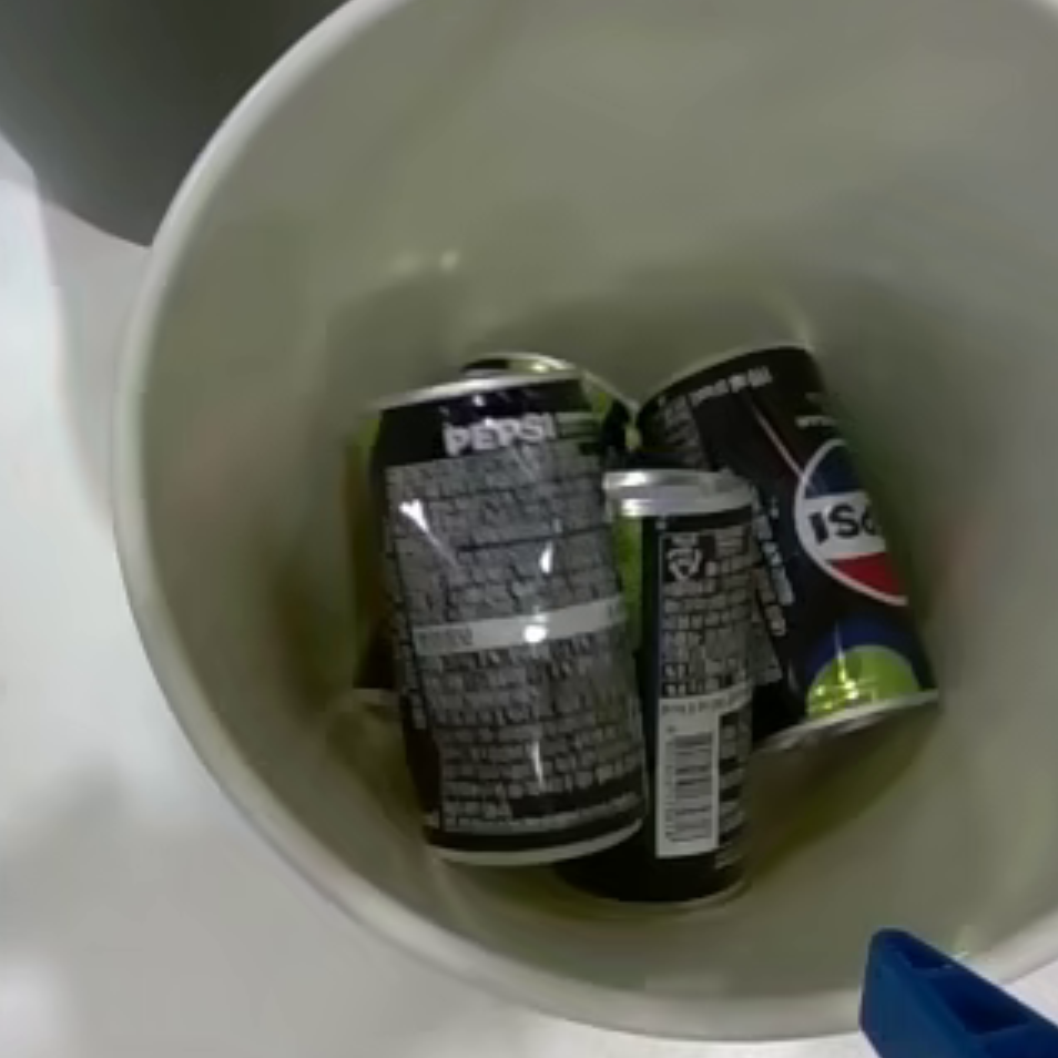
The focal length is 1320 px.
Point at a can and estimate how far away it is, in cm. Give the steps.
Position in the image: (836, 623)
Edges: (717, 359), (855, 731)
Size in the image = sqrt((855 - 717)^2 + (731 - 359)^2) = 397 px
Real size ≈ 10.5 cm
Depth = focal length * real size / size in the image = 1320 * 10.5 / 397 = 34.9 cm
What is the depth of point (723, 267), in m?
0.346
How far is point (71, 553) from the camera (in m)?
0.474
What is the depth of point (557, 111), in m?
0.291
